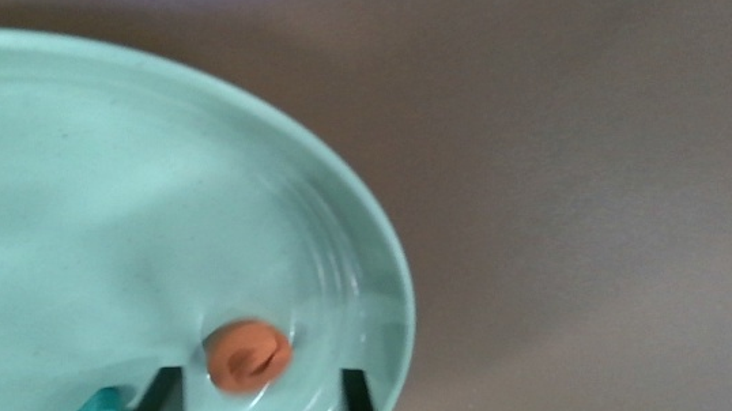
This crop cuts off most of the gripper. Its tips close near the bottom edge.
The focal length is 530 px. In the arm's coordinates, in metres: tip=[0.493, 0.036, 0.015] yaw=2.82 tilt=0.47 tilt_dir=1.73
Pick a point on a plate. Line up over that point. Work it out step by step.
Plate: pixel (80, 203)
Going straight down, the gripper lands at: (262, 386)
Error right in the picture ≈ -0.042 m
Error up in the picture ≈ 0.068 m
Picture right, in the arm's axes = (cos(yaw), sin(yaw)) = (cos(2.82), sin(2.82)) = (-0.949, 0.316)
Picture up, in the arm's axes = (-sin(yaw), cos(yaw)) = (-0.316, -0.949)
Move = error right * picture right + error up * picture up = -0.042 * (-0.949, 0.316) + 0.068 * (-0.316, -0.949) = (0.018, -0.078) m
Goal = tip + move = (0.493, 0.036) + (0.018, -0.078) = (0.511, -0.042) m
Length of the move = sqrt(0.018^2 + (-0.078)^2) = 0.080 m
Lined up before the move (within 0.02 m)? 0.080 >= 0.02, so no
